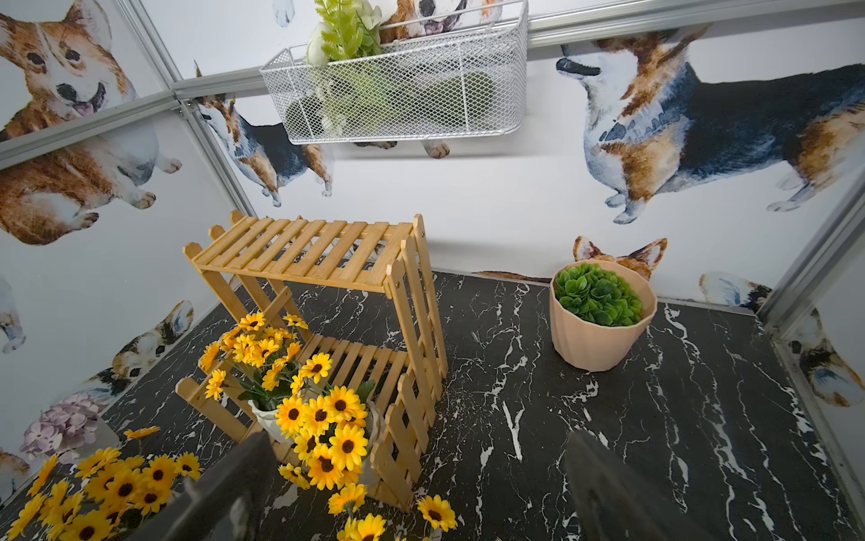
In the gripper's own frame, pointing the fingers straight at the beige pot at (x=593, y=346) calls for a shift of 24.6 cm to the right and 19.3 cm down.
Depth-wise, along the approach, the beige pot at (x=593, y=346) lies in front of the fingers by 28.4 cm.
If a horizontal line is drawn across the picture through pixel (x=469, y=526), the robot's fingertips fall above it.
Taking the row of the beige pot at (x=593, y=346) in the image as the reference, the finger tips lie below it.
